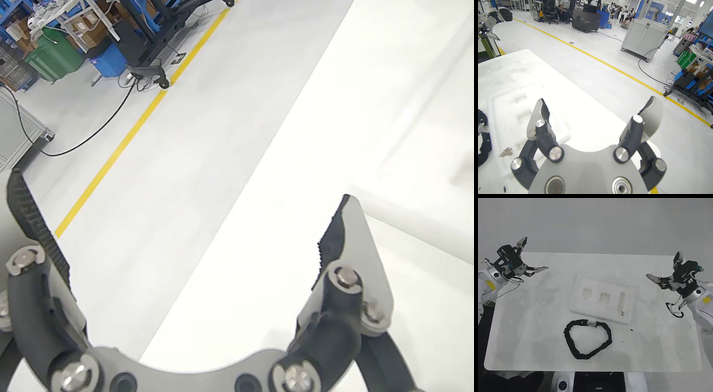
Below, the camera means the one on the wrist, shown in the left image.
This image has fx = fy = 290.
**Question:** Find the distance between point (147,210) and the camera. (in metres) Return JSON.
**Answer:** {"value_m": 1.437}

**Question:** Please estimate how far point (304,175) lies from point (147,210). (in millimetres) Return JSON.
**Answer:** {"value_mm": 1183}

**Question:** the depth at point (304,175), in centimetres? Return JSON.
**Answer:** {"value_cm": 38.7}

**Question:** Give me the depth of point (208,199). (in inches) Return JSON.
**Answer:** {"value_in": 51.5}

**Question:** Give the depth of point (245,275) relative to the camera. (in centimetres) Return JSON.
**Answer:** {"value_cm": 34.4}

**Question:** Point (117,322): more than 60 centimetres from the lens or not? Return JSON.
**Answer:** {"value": true}

